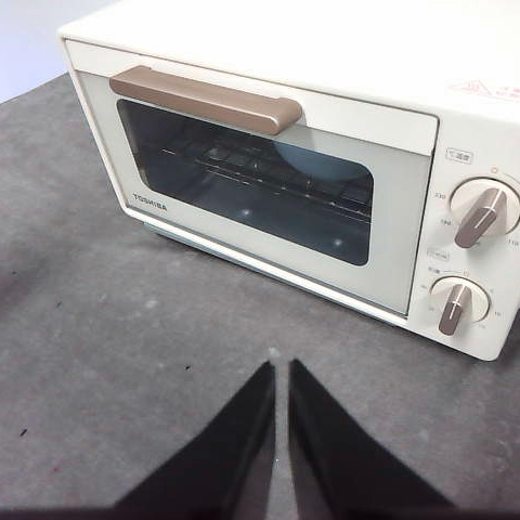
Laterally, the beige handle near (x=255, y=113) lies away from the gripper tips by 1.4 centimetres to the left.
Along the tool axis, the beige handle sits beyond the tool tip by 18.4 centimetres.
The TCP, moving up or down in the tool frame to center on the beige handle, needs to go 4.9 centimetres up.
